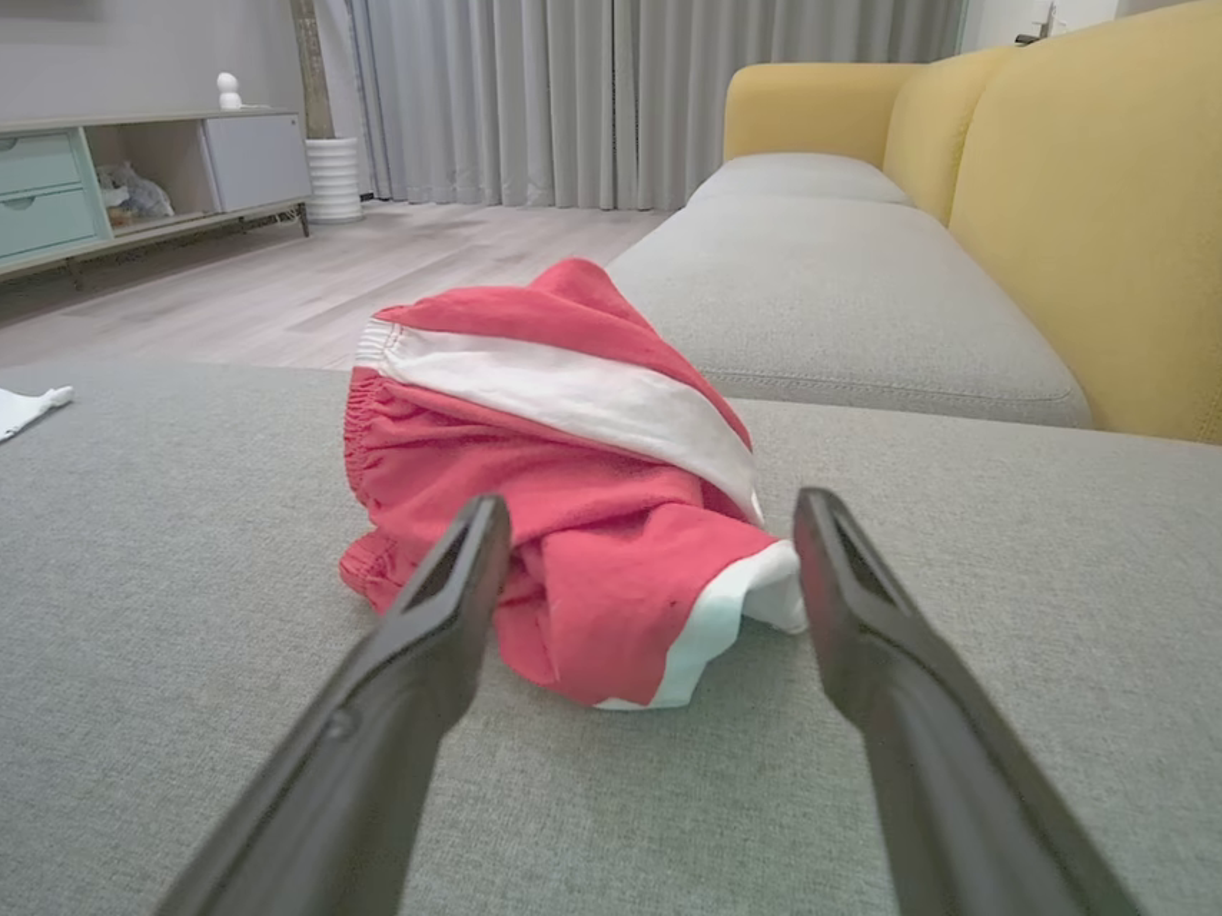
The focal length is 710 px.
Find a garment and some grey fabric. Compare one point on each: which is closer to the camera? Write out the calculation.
Garment: at (530, 398), depth ≈ 23.9 cm
Grey fabric: at (816, 295), depth ≈ 76.5 cm
Comparison: 23.9 < 76.5
Closer: garment
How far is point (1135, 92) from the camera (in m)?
0.717
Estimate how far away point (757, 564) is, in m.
0.195
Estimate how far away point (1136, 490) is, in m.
0.374
